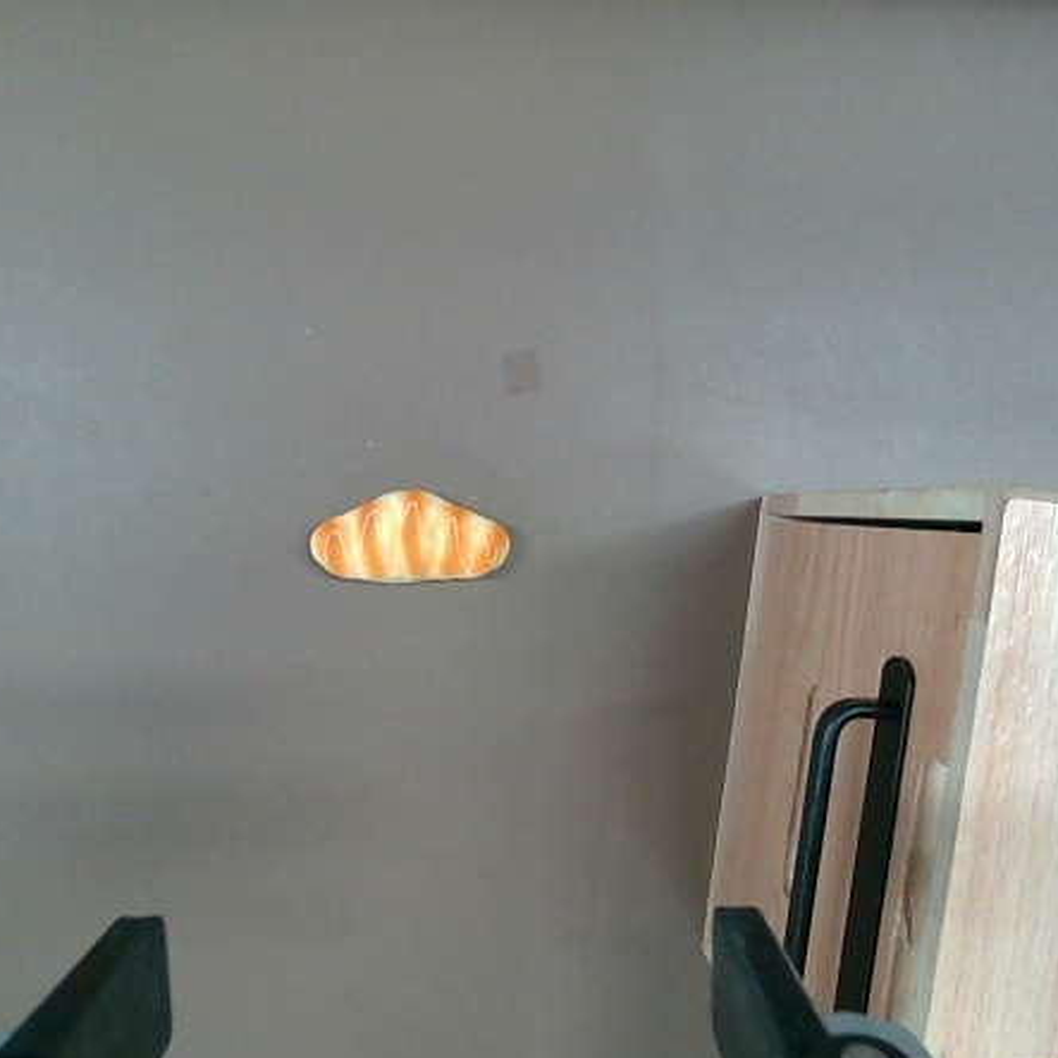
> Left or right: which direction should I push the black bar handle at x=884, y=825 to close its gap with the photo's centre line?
left
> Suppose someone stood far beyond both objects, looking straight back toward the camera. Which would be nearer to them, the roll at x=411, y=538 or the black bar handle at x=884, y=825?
the roll
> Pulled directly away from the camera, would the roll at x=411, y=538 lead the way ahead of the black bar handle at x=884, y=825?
yes
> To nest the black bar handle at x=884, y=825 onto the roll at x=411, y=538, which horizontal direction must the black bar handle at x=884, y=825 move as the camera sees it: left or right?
left
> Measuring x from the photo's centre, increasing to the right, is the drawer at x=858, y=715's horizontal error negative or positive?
positive
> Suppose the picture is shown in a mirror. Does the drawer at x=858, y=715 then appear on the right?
no
